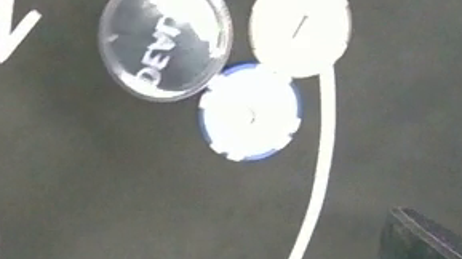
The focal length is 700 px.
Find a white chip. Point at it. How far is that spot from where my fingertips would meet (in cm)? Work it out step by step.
Where the fingertips would meet: at (187, 221), depth ≈ 14.9 cm
White chip: at (301, 11), depth ≈ 27.3 cm
Forward = object depth − fingertip depth = 27.3 − 14.9 = 12.4 cm
Right of the fingertips ≈ 4.3 cm
Down from the fingertips ≈ -6.6 cm
Distance = √(forward² + right² + down²) = √(12.4² + 4.3² + (-6.6)²) = 14.7 cm
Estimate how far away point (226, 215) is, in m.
0.29
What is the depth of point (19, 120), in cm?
27.0
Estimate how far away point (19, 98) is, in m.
0.27
